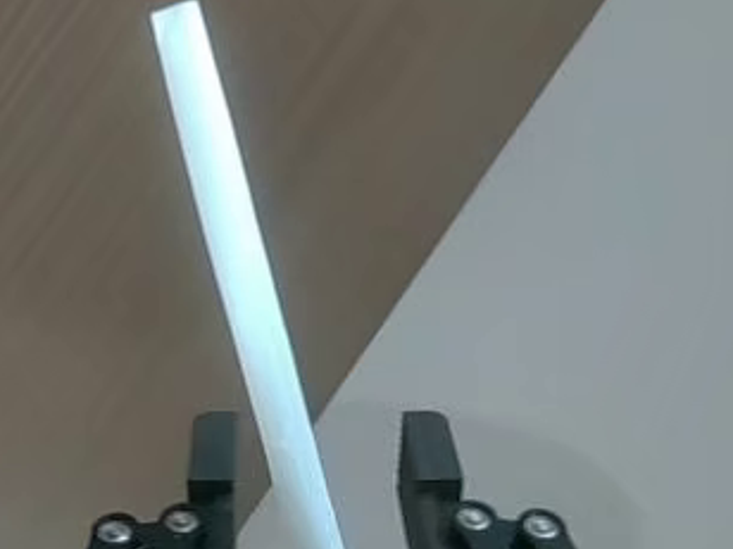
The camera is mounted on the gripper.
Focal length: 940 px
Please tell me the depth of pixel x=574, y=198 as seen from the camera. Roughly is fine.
Looks like 659 mm.
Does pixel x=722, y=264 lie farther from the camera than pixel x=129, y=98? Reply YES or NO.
YES.
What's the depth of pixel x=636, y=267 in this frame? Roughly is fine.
That's 635 mm.
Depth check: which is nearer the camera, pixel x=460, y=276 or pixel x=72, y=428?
Pixel x=72, y=428, I think.
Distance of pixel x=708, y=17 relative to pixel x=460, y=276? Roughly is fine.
Around 240 mm, point to point.
